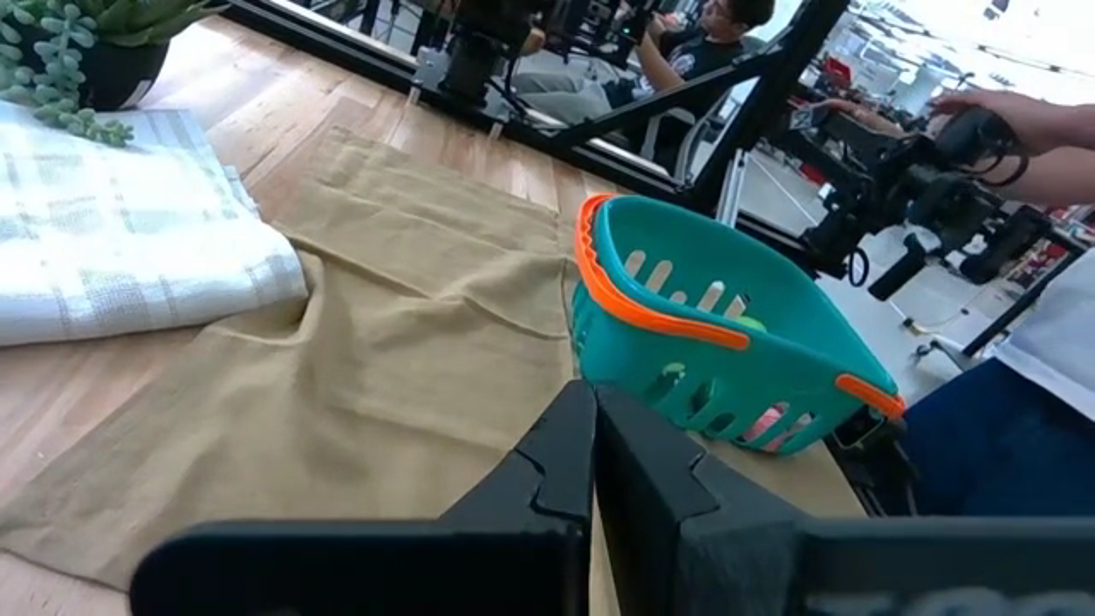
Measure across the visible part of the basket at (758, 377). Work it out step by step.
True size ~ 20.3 cm
Opposite edges: (579, 264), (860, 405)
Size in the image = sqrt((860 - 579)**2 + (405 - 264)**2) = 314 px
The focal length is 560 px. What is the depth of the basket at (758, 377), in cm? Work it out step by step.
Distance from the camera = focal length * true size / size in the image = 560 * 20.3 / 314 = 36.2 cm
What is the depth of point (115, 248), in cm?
26.8
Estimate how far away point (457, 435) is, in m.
0.298
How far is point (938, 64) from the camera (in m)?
4.278
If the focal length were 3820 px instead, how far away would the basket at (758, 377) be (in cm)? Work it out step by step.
Distance from the camera = focal length * true size / size in the image = 3820 * 20.3 / 314 = 247.0 cm
